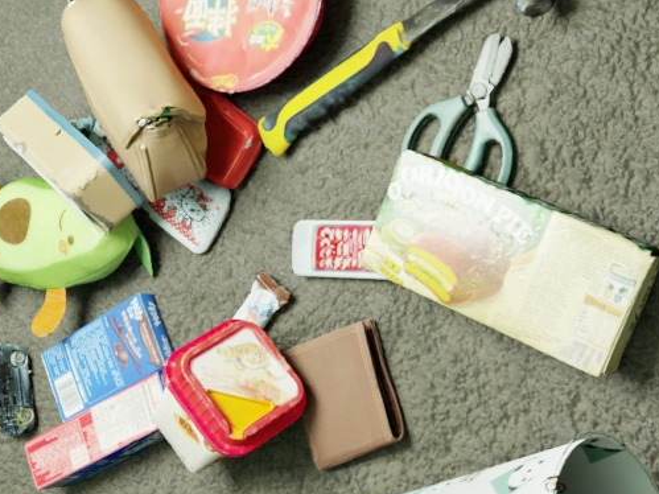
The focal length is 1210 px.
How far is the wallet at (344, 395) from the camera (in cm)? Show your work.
Endpoints: (327, 333), (363, 456)
Real span ≈ 12.2 cm
Apparent span = √((363 − 327)² + (456 − 333)²) = 128 px
Depth = focal length × real span / apparent span = 1210 × 12.2 / 128 = 115.3 cm
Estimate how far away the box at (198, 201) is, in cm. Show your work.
Endpoints: (92, 121), (194, 253)
Real span ≈ 17.4 cm
Apparent span = √((194 − 92)² + (253 − 121)²) = 167 px
Depth = focal length × real span / apparent span = 1210 × 17.4 / 167 = 126.1 cm
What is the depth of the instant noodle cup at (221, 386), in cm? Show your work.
Endpoints: (164, 434), (284, 357)
Real span ≈ 13.7 cm
Apparent span = √((284 − 164)² + (434 − 357)²) = 143 px
Depth = focal length × real span / apparent span = 1210 × 13.7 / 143 = 115.9 cm
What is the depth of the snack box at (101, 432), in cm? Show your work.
Endpoints: (29, 465), (162, 393)
Real span ≈ 16.0 cm
Apparent span = √((162 − 29)² + (465 − 393)²) = 151 px
Depth = focal length × real span / apparent span = 1210 × 16.0 / 151 = 128.2 cm
